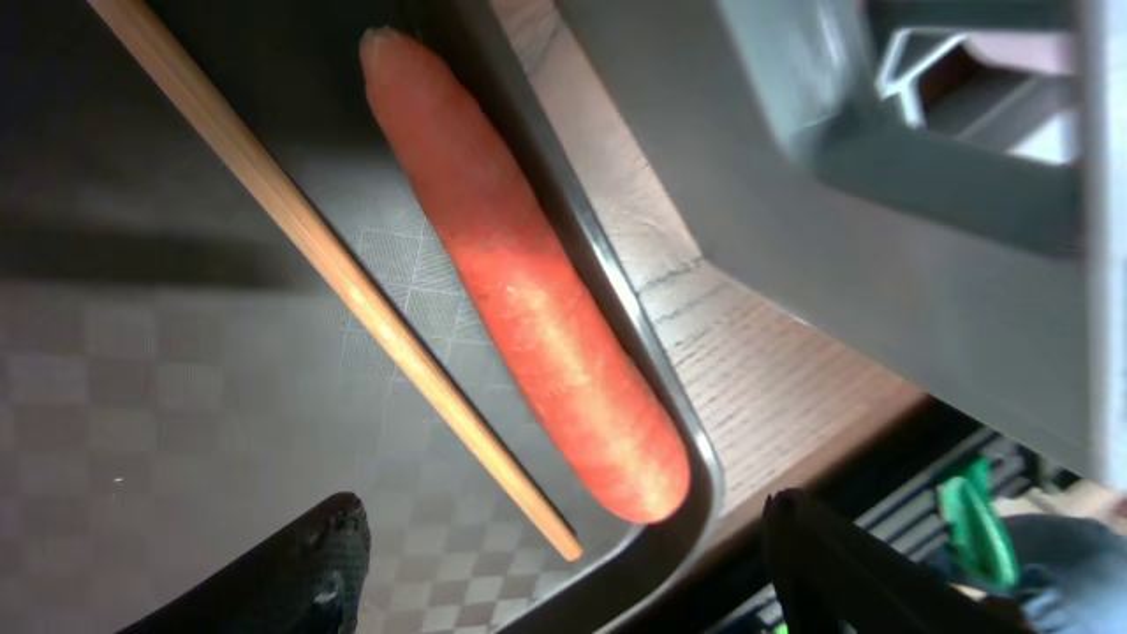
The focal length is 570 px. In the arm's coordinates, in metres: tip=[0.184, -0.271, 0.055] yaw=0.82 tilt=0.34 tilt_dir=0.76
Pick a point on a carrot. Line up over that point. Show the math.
Carrot: at (589, 395)
Spot straight below the gripper: (484, 345)
Offset right in the image ≈ 0.020 m
Offset up in the image ≈ -0.004 m
Image right, in the arm's axes = (cos(yaw), sin(yaw)) = (cos(0.82), sin(0.82)) = (0.682, 0.731)
Image up, in the arm's axes = (-sin(yaw), cos(yaw)) = (-0.731, 0.682)
Move = offset right · image right + offset up · image up = 0.020 · (0.682, 0.731) + (-0.004) · (-0.731, 0.682) = (0.017, 0.012) m
Target = tip + move = (0.184, -0.271) + (0.017, 0.012) = (0.201, -0.259) m
Length of the move = √(0.017² + 0.012²) = 0.021 m
Lined up to begin with (within 0.02 m)? 0.021 ≥ 0.02, so no
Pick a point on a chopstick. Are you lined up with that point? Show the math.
Chopstick: at (147, 41)
Spot straight below the gripper: (484, 345)
Offset right in the image ≈ -0.055 m
Offset up in the image ≈ 0.071 m
Image right, in the arm's axes = (cos(yaw), sin(yaw)) = (cos(0.82), sin(0.82)) = (0.682, 0.731)
Image up, in the arm's axes = (-sin(yaw), cos(yaw)) = (-0.731, 0.682)
Move = offset right · image right + offset up · image up = -0.055 · (0.682, 0.731) + 0.071 · (-0.731, 0.682) = (-0.089, 0.008) m
Target = tip + move = (0.184, -0.271) + (-0.089, 0.008) = (0.095, -0.263) m
Length of the move = √((-0.089)² + 0.008²) = 0.089 m
Lined up (within 0.02 m)? 0.089 ≥ 0.02, so no
